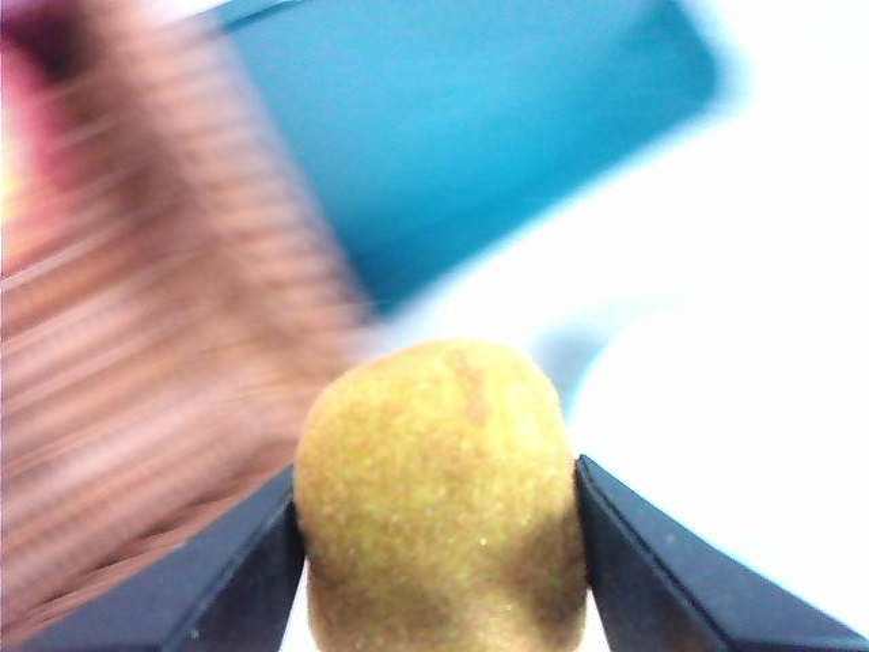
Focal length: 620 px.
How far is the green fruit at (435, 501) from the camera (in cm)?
10.5
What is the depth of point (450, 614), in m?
0.096
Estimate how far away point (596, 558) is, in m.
0.105
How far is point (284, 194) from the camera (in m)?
0.278
